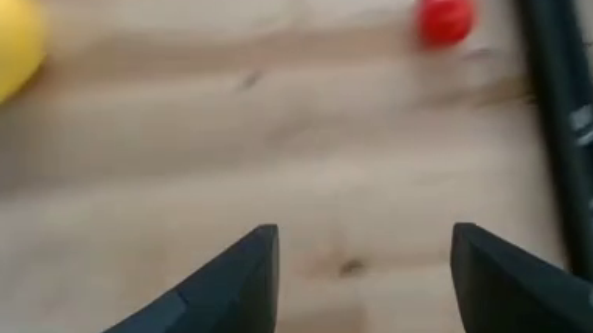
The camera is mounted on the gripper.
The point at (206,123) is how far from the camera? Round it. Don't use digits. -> Twenty-two centimetres
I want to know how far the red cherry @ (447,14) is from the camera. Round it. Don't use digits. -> Twenty-one centimetres
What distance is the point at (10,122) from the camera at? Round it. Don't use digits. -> Twenty-two centimetres
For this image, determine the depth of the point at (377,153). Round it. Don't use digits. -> Twenty-two centimetres
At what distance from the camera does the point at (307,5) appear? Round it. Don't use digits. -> Twenty-three centimetres
